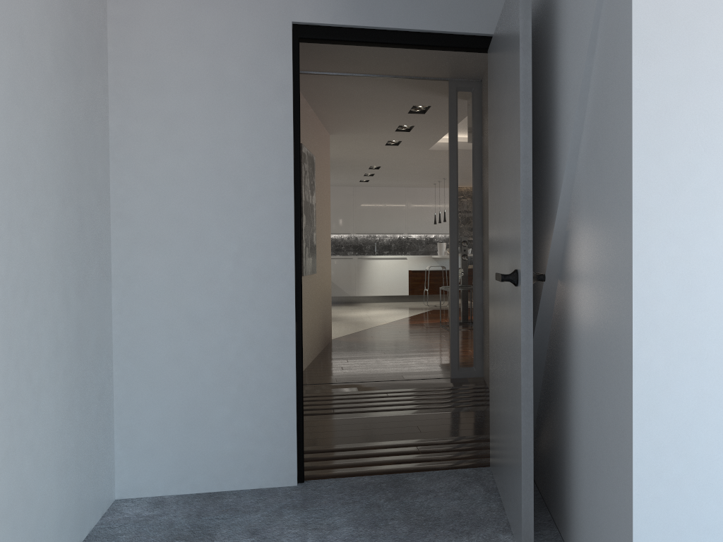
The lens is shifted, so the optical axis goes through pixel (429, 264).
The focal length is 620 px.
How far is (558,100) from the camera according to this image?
83.3 inches

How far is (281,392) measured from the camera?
280 centimetres

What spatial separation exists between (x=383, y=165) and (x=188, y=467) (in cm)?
791

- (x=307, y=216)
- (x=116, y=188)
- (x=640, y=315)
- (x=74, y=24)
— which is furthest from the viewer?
(x=307, y=216)

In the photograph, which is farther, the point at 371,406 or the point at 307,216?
the point at 307,216

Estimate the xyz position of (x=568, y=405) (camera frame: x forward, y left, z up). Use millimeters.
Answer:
(2174, -486, -492)

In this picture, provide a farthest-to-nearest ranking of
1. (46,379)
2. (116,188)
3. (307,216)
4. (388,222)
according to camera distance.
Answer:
(388,222)
(307,216)
(116,188)
(46,379)

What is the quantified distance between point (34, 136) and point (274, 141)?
101cm

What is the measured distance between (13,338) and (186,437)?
1.11m

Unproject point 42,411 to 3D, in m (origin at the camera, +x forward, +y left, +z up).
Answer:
(1.96, 1.22, -0.46)

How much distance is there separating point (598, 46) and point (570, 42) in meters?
0.22

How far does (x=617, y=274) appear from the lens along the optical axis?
1.62 meters

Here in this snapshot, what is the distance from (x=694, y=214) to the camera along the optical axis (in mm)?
1504

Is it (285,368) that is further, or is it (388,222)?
(388,222)

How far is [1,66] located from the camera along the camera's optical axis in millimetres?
1716

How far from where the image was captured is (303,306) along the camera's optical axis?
5.64m

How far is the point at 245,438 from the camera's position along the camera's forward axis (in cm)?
277

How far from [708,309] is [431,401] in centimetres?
310

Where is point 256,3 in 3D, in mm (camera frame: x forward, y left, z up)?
(2748, 765, 1155)

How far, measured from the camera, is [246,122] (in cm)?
275

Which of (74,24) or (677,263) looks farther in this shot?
(74,24)

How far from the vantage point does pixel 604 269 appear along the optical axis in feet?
5.68

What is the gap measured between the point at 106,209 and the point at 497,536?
2047 mm
